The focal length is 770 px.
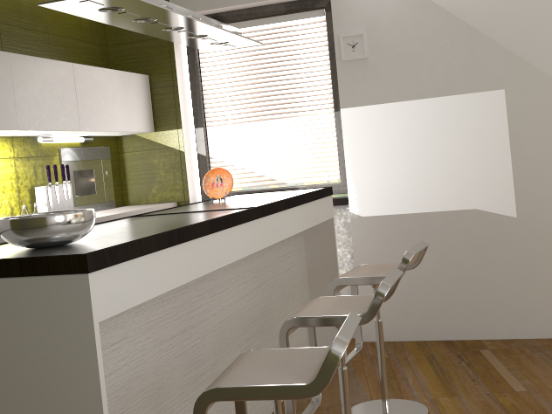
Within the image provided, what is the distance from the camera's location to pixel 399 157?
5.27m

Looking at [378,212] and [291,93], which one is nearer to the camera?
[378,212]

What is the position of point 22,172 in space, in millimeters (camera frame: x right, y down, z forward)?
(-1587, -216, 4840)

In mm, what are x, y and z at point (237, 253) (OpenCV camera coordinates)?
(-161, 193, 3211)

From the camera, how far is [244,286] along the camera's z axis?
3866 millimetres

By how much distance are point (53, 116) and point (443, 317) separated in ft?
9.39

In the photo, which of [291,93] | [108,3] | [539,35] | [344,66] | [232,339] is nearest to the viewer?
[108,3]

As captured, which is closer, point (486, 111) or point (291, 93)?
point (486, 111)

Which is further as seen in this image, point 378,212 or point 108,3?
point 378,212

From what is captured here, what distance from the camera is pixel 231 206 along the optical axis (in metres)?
3.80

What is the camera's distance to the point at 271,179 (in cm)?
588

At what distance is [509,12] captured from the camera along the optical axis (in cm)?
498

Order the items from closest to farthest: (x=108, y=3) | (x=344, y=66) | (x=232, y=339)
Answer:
(x=108, y=3) < (x=232, y=339) < (x=344, y=66)

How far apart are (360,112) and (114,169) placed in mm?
1957

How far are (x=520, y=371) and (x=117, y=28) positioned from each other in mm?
3797

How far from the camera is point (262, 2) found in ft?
18.4

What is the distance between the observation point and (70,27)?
18.0 feet

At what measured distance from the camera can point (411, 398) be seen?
4.14 meters

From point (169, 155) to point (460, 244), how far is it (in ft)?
7.42

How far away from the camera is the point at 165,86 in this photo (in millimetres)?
5855

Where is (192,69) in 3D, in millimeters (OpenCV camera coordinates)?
(-641, -1058, 5947)

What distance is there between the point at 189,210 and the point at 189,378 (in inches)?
35.9

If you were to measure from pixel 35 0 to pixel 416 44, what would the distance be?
254 cm
